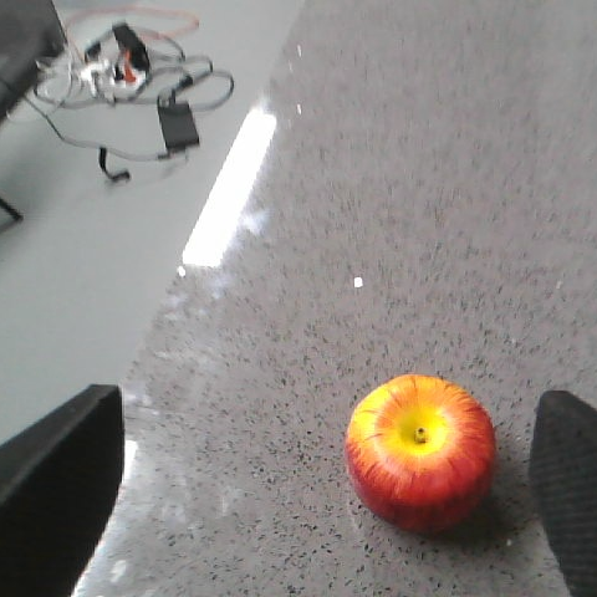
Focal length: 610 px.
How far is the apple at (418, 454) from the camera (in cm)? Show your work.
Physical size ≈ 7.2 cm
Endpoints: (404, 528), (434, 377)
Apparent size = √((434 - 404)² + (528 - 377)²) = 154 px
Distance = focal length × physical size / apparent size = 610 × 7.2 / 154 = 28.5 cm
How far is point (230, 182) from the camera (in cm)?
50.1
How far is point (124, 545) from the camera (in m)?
0.322
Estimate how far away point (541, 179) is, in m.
0.492
